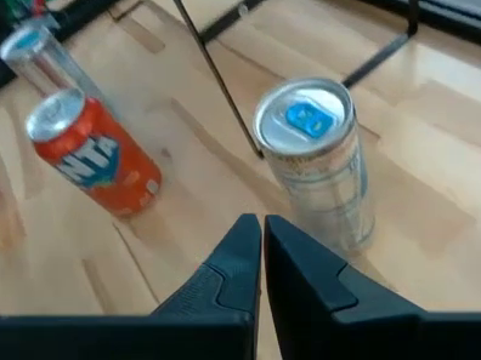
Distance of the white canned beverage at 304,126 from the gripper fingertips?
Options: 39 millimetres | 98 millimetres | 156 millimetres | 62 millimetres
98 millimetres
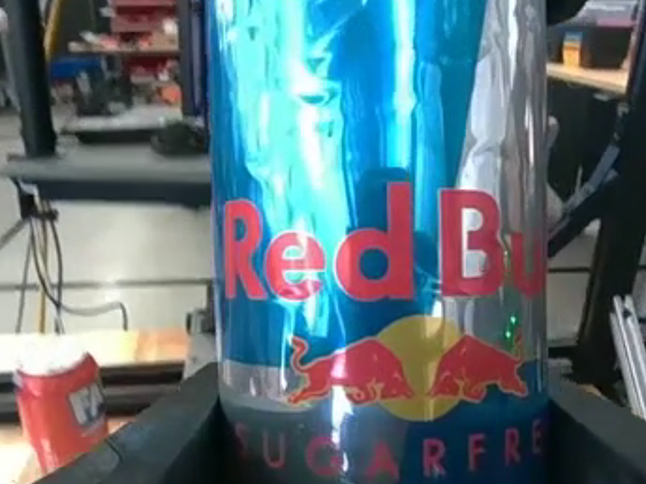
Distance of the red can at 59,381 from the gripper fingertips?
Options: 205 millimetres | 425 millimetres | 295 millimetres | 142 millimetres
425 millimetres
